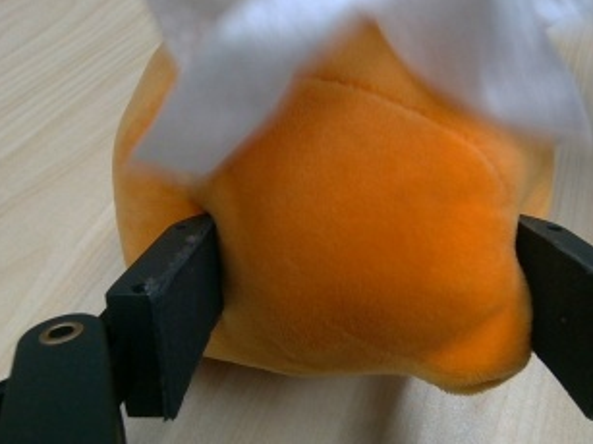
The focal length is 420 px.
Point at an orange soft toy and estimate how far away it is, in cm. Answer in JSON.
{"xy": [366, 209], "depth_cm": 7.3}
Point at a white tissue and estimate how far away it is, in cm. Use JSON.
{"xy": [246, 27], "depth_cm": 7.1}
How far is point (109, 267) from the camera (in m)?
0.16
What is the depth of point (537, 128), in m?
0.08
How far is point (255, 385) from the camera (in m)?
0.14
